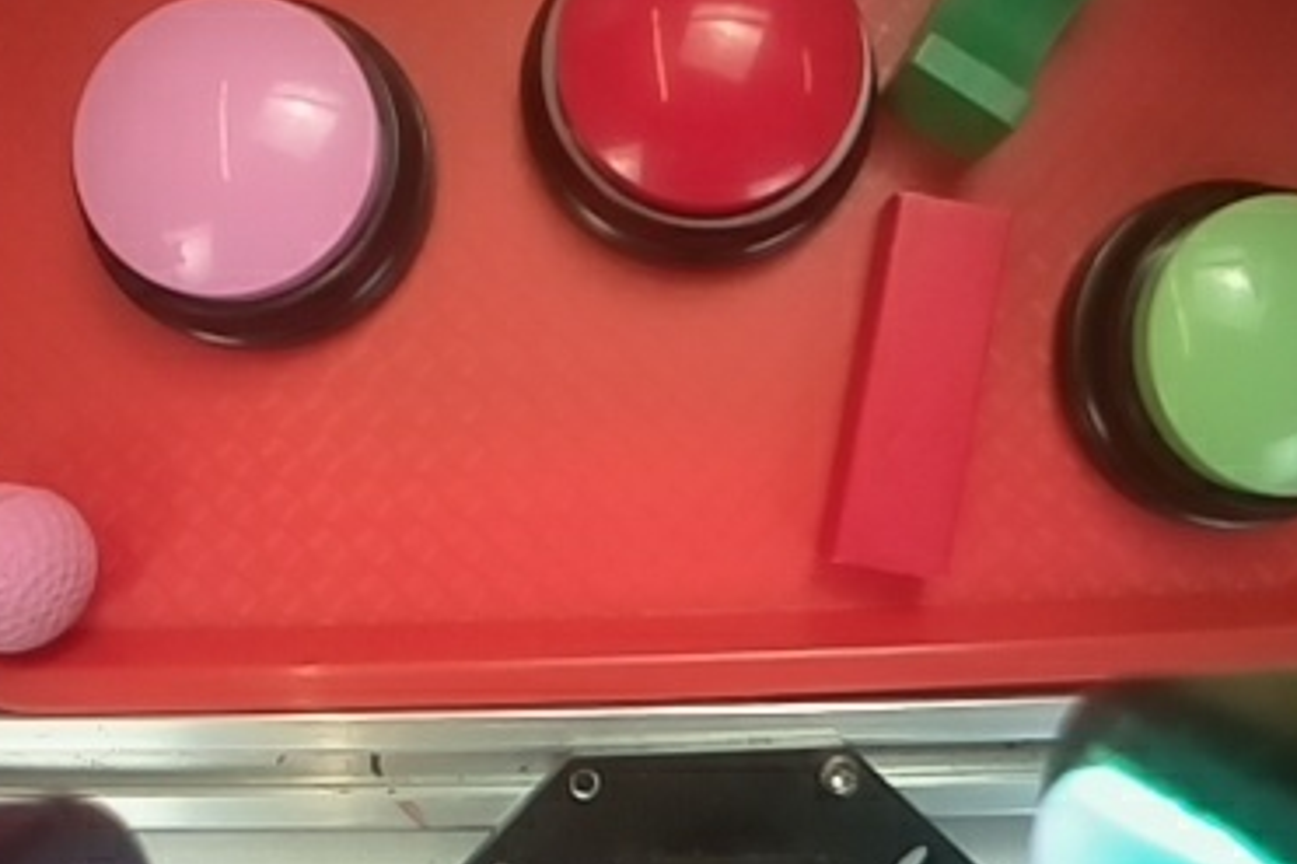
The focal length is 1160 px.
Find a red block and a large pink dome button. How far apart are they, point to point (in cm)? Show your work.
Red block: at (917, 379), depth ≈ 29.0 cm
Large pink dome button: at (239, 155), depth ≈ 26.4 cm
Gap across the image ≈ 17.0 cm
Depth gap = 29.0 - 26.4 = 2.6 cm
Straight-line distance = sqrt(gap across the image^2 + depth gap^2) = sqrt(17.0^2 + 2.6^2) = 17.2 cm
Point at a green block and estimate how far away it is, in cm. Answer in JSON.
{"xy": [1008, 15], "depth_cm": 29.8}
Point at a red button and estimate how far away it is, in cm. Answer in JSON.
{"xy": [707, 75], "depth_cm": 26.9}
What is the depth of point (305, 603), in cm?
29.8
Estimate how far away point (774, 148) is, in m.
0.272
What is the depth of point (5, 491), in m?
0.258
